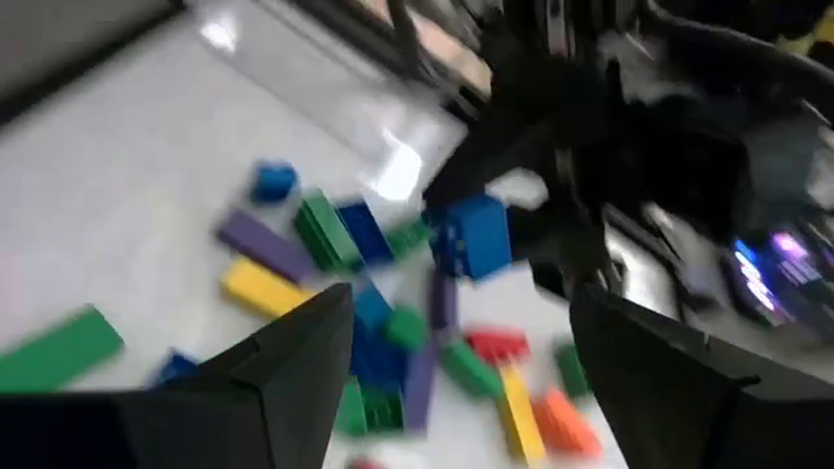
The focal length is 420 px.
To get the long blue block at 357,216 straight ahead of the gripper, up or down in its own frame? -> The gripper should go down.
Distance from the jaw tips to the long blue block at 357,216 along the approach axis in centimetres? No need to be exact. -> It's 26cm.
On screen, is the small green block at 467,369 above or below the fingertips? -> In the shot, the small green block at 467,369 is below the fingertips.
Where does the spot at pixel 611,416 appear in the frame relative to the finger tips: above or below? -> The spot at pixel 611,416 appears below the finger tips in the frame.
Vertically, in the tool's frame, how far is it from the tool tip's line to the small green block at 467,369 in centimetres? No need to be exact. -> You need 17cm down.
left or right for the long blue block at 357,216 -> Hmm, left.
